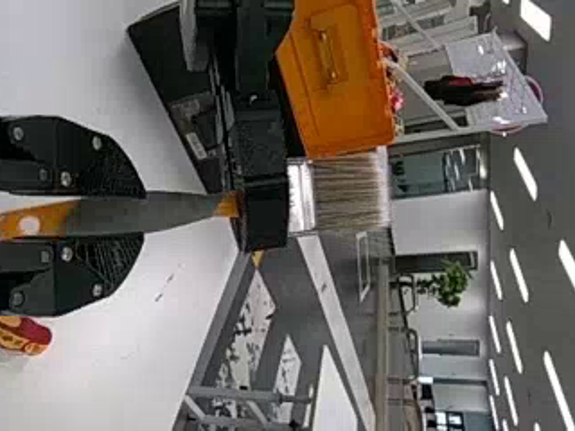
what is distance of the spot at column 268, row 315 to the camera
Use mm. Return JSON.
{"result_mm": 2744}
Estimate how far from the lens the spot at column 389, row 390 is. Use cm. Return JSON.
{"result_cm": 693.6}
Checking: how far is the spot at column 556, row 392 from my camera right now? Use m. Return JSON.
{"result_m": 5.971}
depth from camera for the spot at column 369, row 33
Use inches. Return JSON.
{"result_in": 25.7}
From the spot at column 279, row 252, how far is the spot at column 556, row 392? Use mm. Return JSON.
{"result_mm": 5477}
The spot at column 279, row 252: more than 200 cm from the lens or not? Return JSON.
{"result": true}
